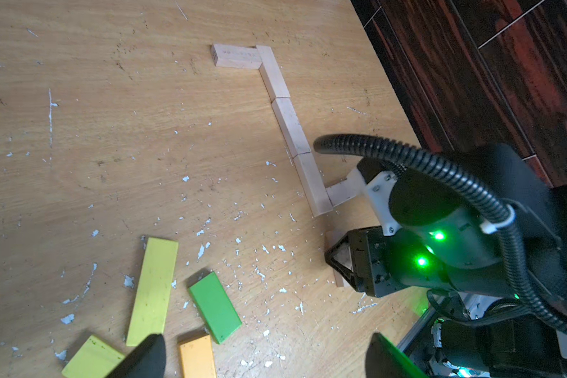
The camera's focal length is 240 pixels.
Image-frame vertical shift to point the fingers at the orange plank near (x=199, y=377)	down
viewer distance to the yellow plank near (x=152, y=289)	224 millimeters
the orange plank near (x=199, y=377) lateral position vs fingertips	left by 55 millimeters
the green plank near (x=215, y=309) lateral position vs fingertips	left by 45 millimeters
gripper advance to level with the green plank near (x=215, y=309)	112 millimeters
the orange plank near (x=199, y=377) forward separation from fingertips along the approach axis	70 millimeters
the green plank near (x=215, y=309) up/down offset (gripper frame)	down by 105 millimeters
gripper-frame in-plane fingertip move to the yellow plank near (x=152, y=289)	left by 99 millimeters, then down by 76 millimeters
